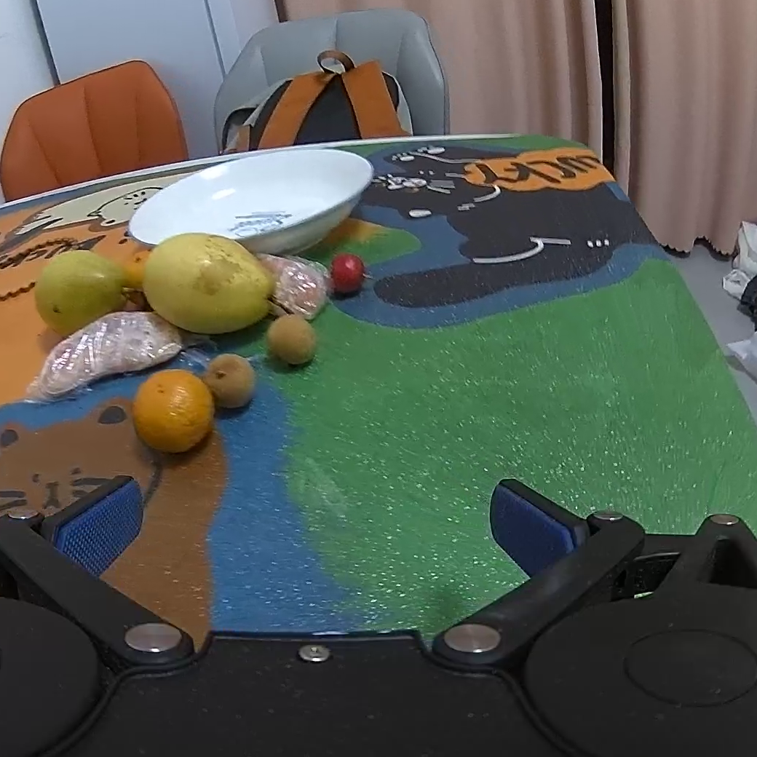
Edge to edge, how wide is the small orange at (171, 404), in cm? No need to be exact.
Around 4 centimetres
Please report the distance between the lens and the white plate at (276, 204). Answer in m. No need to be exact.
Around 0.48 metres
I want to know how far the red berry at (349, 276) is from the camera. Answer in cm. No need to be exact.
Around 34 centimetres
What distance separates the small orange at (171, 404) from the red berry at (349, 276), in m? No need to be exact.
Around 0.15 metres
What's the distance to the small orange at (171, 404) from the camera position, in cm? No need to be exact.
Around 24 centimetres
